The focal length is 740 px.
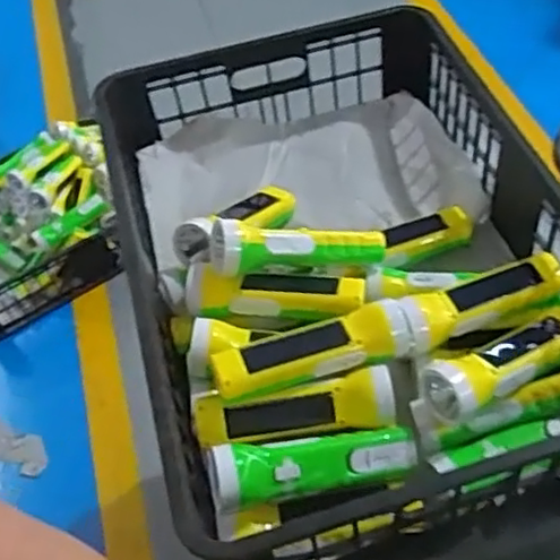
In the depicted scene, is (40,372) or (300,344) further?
(40,372)

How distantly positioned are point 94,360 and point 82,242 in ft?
0.915

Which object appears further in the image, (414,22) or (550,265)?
(414,22)

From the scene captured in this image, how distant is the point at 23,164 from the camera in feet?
6.102

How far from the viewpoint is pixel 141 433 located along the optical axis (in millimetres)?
1744

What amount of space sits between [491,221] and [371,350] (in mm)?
290

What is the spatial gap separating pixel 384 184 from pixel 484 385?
0.381 metres

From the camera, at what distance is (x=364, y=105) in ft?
3.348

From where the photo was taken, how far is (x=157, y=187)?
92.4 centimetres

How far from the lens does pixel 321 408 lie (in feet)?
2.119

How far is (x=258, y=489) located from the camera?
1.905 ft

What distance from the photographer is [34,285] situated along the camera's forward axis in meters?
1.751

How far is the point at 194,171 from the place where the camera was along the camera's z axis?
94.4 centimetres

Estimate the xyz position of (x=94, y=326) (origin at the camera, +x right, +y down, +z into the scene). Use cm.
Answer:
(-44.3, 11.2, 181.1)

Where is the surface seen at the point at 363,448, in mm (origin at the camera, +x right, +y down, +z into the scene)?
(69, 139, 605)

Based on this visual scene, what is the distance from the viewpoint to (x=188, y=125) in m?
0.965

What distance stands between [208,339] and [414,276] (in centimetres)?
22.6

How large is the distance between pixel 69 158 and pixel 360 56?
1.107 m

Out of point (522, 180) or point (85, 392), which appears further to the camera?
point (85, 392)

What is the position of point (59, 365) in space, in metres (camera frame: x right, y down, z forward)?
(-0.521, 0.205, 1.791)

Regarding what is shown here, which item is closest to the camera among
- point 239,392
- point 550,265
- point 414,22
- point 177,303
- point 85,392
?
point 239,392

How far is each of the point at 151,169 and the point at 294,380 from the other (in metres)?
0.410

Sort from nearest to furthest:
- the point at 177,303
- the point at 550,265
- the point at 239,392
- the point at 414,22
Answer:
the point at 239,392 < the point at 550,265 < the point at 177,303 < the point at 414,22
